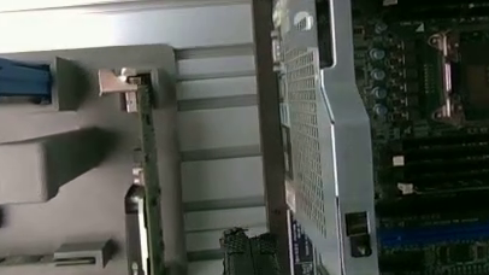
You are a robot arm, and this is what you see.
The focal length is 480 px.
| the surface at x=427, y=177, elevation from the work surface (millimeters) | 20 |
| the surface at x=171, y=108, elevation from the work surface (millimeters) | 0 |
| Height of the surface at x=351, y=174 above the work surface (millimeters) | 166 |
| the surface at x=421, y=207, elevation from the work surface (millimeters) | 16 |
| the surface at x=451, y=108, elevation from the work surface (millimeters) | 18 |
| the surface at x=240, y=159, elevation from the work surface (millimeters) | 0 |
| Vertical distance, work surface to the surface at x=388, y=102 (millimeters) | 15 |
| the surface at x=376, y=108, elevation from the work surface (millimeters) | 18 |
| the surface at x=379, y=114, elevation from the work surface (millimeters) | 20 |
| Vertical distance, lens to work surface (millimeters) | 369 |
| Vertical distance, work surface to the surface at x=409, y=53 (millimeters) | 19 |
